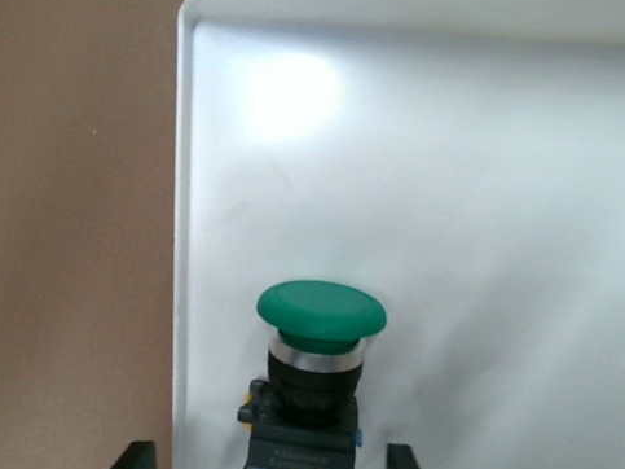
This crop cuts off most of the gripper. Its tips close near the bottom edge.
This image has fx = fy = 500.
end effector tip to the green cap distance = 51 mm
